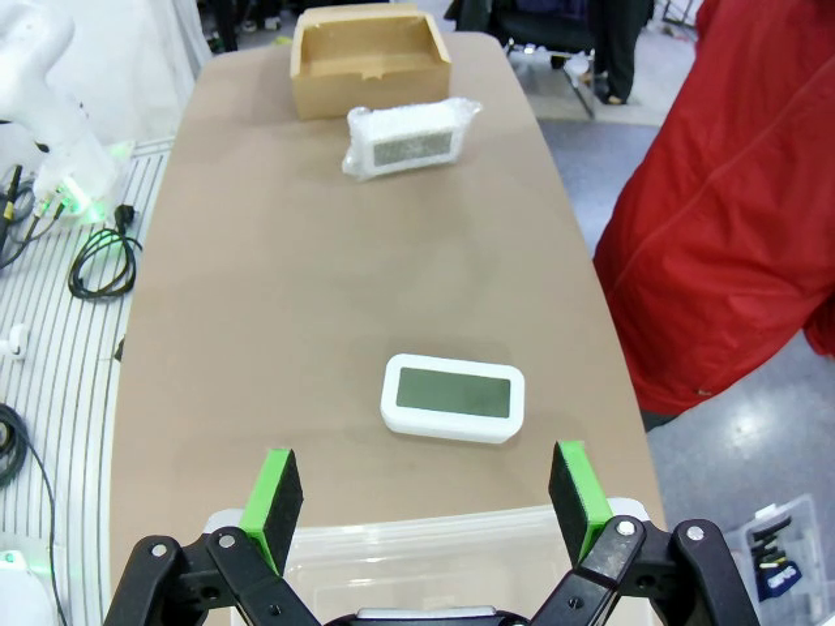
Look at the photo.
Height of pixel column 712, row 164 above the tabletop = 0.180 meters
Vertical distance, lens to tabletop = 0.473 meters
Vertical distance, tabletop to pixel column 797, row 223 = 0.216 meters
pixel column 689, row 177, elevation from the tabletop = 0.143 meters
